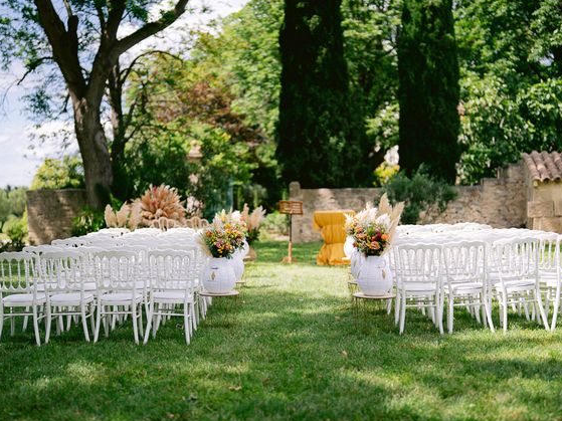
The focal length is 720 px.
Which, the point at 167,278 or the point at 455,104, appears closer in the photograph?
the point at 167,278

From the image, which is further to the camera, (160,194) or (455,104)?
(455,104)

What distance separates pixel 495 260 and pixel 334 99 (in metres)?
13.3

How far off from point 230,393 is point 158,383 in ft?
2.09

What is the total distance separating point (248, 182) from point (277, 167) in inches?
213

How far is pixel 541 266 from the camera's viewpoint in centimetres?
841

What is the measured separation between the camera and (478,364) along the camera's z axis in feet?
19.2

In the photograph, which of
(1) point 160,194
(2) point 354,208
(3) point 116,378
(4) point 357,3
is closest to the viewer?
(3) point 116,378

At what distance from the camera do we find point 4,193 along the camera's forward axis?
95.9 ft

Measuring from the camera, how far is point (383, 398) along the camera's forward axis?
4899 millimetres

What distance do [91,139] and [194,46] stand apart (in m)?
5.64

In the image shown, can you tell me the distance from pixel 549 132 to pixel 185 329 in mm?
17830

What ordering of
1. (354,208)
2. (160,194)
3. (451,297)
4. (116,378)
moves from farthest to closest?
(354,208)
(160,194)
(451,297)
(116,378)

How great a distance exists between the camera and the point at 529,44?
79.3ft

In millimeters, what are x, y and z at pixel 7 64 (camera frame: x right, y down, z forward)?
(-7318, -3902, 19179)

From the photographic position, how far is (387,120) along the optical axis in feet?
82.0

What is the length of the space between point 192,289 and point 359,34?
61.3 ft

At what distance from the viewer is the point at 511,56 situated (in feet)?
78.1

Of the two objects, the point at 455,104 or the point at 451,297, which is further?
the point at 455,104

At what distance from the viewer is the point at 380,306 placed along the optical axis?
9.25 m

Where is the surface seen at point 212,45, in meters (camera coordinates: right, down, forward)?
(-2.16, -5.22, 22.61)

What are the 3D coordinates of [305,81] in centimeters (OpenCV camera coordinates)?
(71, -378, 2101)

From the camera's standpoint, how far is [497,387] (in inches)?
203
